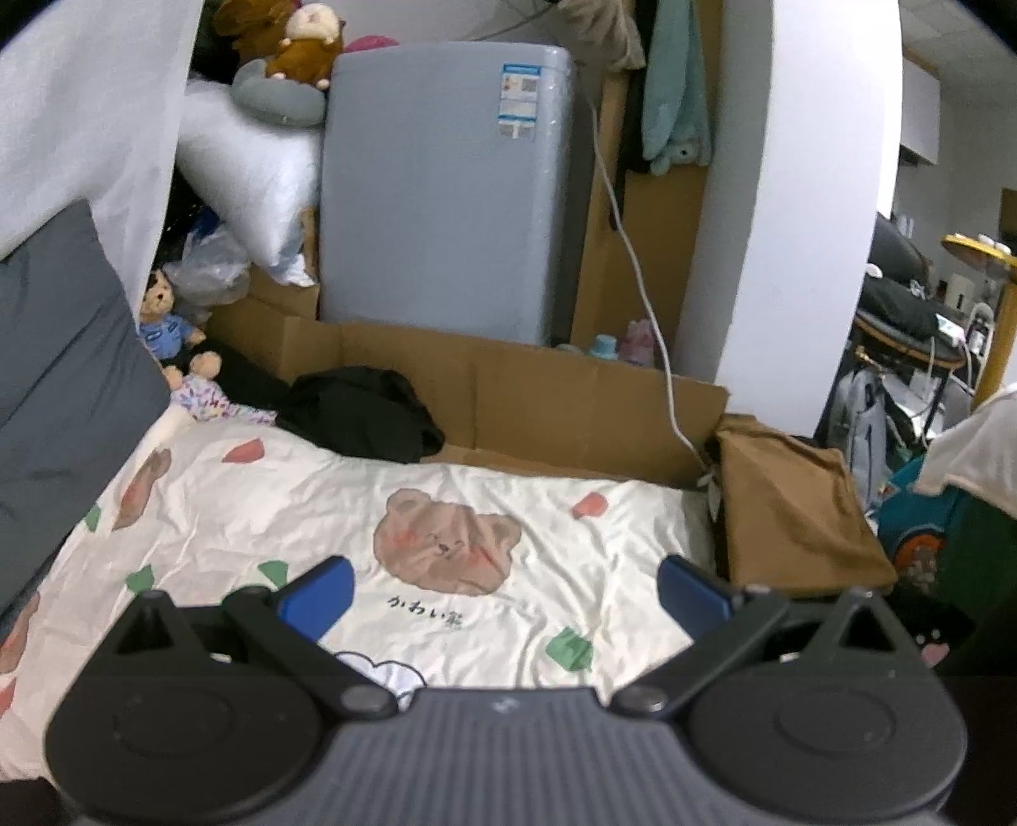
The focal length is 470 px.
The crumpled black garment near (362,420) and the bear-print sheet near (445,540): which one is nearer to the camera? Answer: bear-print sheet
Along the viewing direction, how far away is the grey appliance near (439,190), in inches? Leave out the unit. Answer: 29.1
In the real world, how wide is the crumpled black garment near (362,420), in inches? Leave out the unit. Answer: 6.7
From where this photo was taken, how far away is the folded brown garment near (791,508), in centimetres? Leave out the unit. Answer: 58.7
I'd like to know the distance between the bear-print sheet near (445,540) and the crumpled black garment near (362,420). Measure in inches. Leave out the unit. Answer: 11.3
